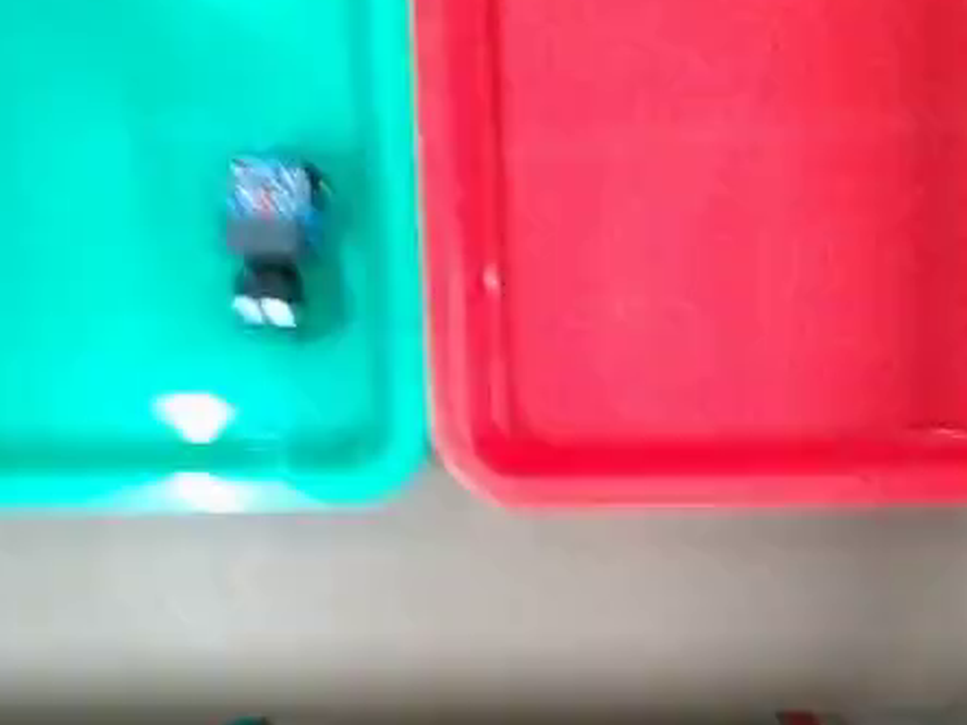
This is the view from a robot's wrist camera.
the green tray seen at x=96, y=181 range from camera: 0.38 metres.
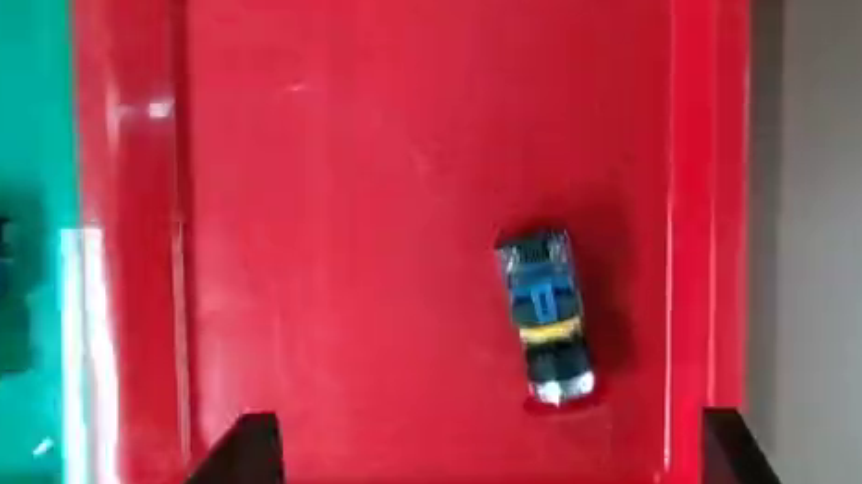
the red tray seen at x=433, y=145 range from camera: 0.31 metres.
